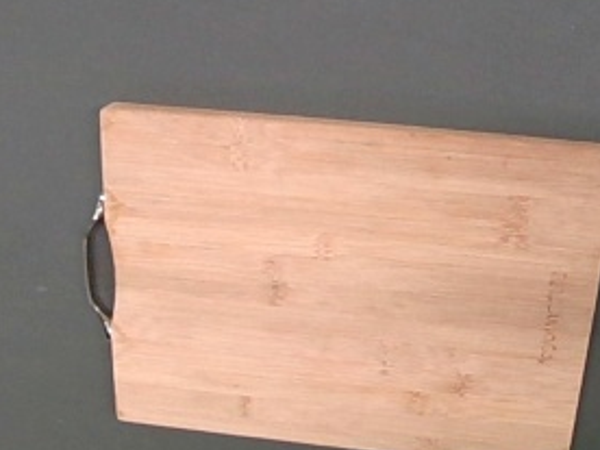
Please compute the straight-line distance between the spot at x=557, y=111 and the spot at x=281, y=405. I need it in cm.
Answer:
Roughly 28 cm.
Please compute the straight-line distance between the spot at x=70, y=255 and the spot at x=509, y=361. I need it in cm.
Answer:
Roughly 32 cm.
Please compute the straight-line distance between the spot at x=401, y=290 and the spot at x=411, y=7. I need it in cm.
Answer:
Roughly 18 cm.
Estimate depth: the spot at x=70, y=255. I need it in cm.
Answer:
Roughly 61 cm.
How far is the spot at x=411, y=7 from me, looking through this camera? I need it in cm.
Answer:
Roughly 51 cm.
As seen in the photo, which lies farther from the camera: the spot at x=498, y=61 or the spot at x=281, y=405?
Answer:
The spot at x=281, y=405.
